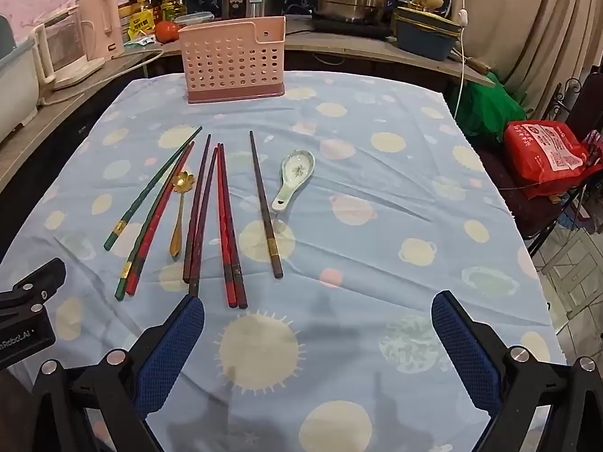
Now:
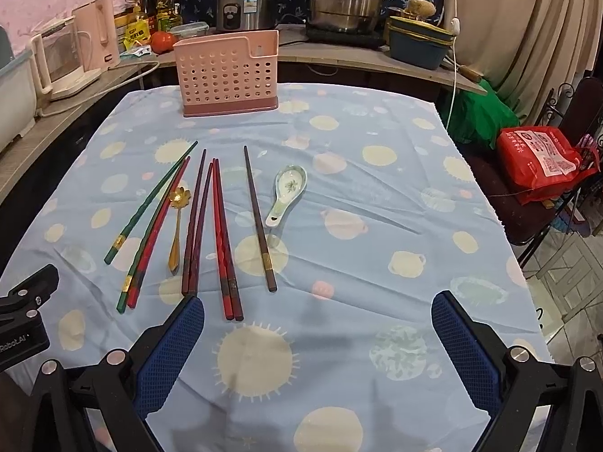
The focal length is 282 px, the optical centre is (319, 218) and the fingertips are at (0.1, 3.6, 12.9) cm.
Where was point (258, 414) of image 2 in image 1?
[261, 408]
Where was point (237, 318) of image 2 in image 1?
[240, 306]
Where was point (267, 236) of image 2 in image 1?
[273, 221]
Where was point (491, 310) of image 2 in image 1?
[502, 301]
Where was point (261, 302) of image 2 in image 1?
[266, 290]
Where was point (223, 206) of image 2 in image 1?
[227, 190]
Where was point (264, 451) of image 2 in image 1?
[268, 448]
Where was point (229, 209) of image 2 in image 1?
[233, 194]
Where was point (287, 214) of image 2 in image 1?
[294, 199]
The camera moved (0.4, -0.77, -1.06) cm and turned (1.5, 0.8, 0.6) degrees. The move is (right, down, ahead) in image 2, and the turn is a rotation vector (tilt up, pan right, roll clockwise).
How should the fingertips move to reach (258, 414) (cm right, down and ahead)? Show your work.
In image 1: (261, 408)
Lens distortion: too large to triangulate
Depth by eye: about 17.0 cm
Right of the camera: about -4.6 cm
Down from the camera: about 14.7 cm
From the fingertips = (right, down, depth) - fingertips = (-4.6, 14.7, 17.0) - (0.1, 3.6, 12.9) = (-4.7, 11.1, 4.1) cm
Would closing now pinch that exact spot? no
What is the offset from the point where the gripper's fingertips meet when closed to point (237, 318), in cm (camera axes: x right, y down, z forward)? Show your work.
In image 1: (240, 306)
Lens distortion: small
With the camera's turn undone = (240, 306) rotated by (-1.5, -0.8, -0.6) degrees = (236, 315)
Parallax in y = 315 - 318 = -3 px, too small to triangulate
Depth by eye: about 22.2 cm
Right of the camera: about -7.0 cm
Down from the camera: about 8.5 cm
From the fingertips = (right, down, depth) - fingertips = (-7.0, 8.5, 22.2) - (0.1, 3.6, 12.9) = (-7.1, 4.9, 9.3) cm
Would closing now pinch that exact spot? no
